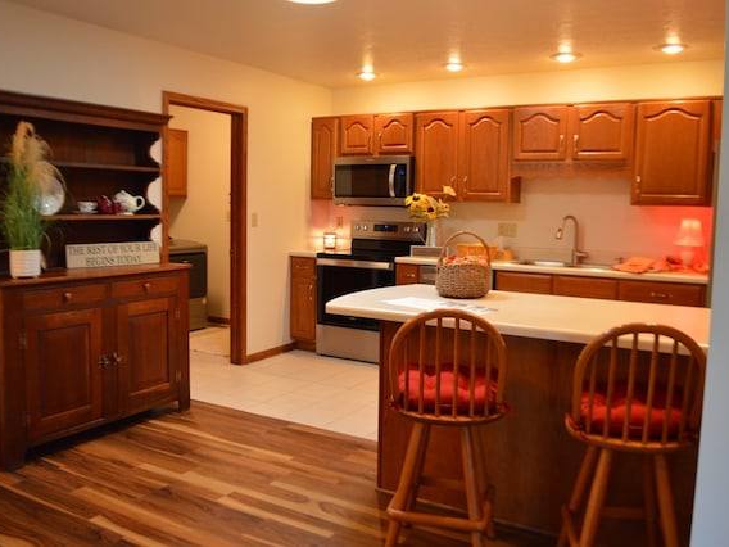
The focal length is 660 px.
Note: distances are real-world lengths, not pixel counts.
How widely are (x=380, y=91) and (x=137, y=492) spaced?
3995 millimetres

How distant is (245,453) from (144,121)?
6.75 feet

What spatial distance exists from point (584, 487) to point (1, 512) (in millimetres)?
2323

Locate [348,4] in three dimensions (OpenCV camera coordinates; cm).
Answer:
(-8, -140, 342)

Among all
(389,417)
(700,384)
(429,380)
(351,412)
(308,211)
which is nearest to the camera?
(700,384)

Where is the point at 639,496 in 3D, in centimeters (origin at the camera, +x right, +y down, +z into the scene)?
(102, 83, 241)

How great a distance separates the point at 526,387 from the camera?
2.58m

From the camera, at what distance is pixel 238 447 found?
138 inches

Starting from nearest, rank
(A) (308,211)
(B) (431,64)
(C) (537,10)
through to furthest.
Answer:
1. (C) (537,10)
2. (B) (431,64)
3. (A) (308,211)

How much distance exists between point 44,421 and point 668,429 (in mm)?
2841

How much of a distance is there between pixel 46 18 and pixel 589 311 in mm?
3299

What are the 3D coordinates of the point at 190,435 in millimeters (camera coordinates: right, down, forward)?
(-969, 905, 3668)

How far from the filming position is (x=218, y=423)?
3.88 m

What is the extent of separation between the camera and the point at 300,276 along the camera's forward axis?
5.71 meters

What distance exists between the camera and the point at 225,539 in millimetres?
2546

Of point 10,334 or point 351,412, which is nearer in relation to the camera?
point 10,334

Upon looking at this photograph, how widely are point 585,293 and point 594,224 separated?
0.77 m

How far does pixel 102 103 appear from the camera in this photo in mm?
4020

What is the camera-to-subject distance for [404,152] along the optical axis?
5.38m

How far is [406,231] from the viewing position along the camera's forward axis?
5538 millimetres

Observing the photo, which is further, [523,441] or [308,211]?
[308,211]

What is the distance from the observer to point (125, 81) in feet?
13.7

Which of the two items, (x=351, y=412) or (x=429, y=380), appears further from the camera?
(x=351, y=412)
